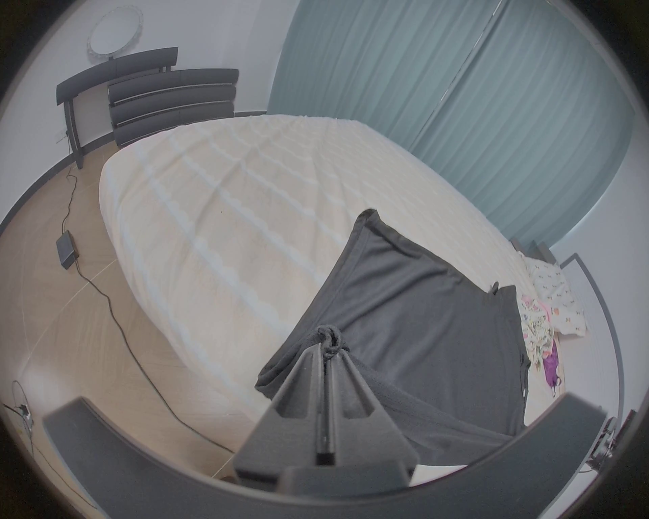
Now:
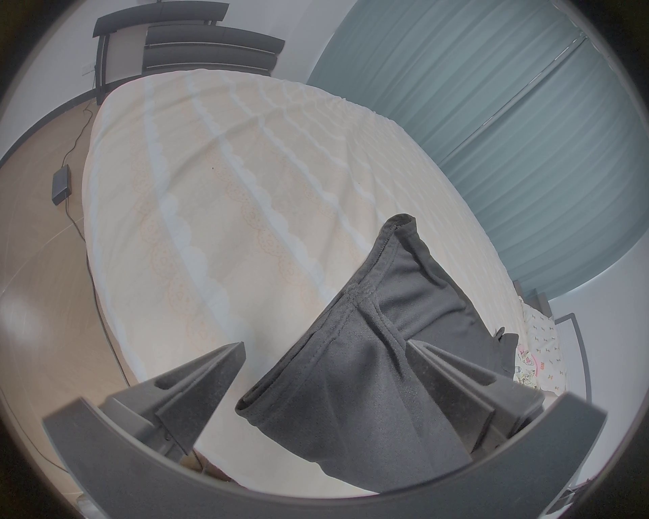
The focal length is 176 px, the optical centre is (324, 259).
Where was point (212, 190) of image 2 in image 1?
[226, 227]
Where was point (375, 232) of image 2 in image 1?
[349, 228]
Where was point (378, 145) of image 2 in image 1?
[343, 152]
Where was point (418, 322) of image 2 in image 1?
[396, 286]
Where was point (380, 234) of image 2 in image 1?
[353, 228]
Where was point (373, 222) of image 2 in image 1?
[346, 221]
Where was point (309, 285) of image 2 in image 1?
[306, 274]
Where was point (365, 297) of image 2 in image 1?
[347, 275]
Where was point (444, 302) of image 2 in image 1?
[419, 269]
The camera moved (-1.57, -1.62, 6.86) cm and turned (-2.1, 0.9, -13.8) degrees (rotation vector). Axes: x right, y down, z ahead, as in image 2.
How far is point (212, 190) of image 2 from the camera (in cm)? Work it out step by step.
Same point in image 1: (226, 227)
Lens distortion: too large to triangulate
Depth by eye ≈ 13.2 cm
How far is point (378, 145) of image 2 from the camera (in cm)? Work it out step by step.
Same point in image 1: (343, 152)
Lens distortion: too large to triangulate
Depth by eye ≈ 42.7 cm
